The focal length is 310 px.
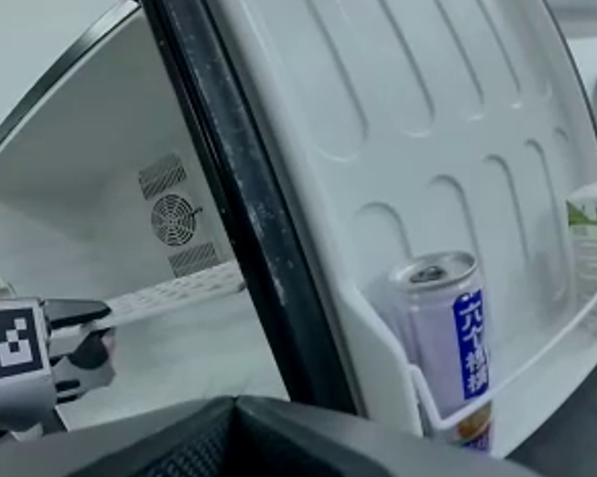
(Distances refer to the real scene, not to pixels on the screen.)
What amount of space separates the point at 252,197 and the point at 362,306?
8.0cm

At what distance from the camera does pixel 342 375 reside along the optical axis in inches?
7.11

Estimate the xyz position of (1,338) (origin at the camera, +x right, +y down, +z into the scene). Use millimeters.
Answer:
(-175, 63, 129)

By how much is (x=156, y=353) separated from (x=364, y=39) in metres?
0.557

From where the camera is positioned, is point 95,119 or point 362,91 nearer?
point 362,91

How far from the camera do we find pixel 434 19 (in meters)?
0.209

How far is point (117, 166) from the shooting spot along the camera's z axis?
44.3 cm

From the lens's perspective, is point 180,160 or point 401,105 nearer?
point 401,105

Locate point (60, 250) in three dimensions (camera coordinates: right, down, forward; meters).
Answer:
(-0.376, 0.021, 0.401)

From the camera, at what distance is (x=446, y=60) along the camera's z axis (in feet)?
0.693

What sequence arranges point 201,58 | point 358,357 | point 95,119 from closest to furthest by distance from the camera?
point 201,58 → point 358,357 → point 95,119

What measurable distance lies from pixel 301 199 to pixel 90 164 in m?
0.396

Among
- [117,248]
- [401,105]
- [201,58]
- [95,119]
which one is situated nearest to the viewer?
[201,58]

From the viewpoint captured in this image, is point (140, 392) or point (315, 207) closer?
point (315, 207)

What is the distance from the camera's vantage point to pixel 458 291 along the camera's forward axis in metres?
0.143

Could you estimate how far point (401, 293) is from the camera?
0.522ft

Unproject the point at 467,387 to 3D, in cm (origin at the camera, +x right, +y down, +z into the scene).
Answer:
(9.0, 7.7, 14.7)

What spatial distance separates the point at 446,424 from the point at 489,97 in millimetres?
235

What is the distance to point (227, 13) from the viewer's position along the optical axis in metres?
0.151

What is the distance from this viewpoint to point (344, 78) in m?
0.184

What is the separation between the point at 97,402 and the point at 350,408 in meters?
0.413

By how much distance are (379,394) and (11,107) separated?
1.197 meters

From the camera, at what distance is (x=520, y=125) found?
236 mm
